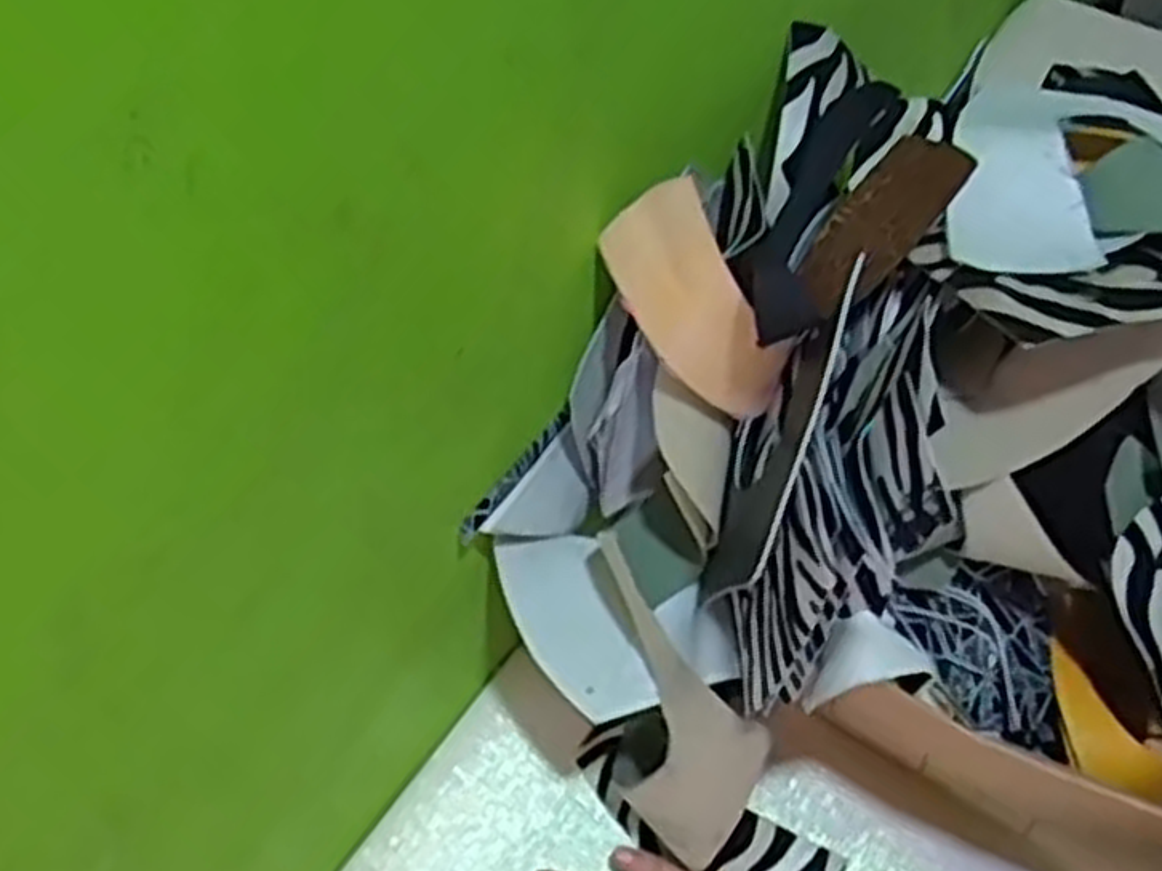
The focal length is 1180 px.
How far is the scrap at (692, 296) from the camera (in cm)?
45.7
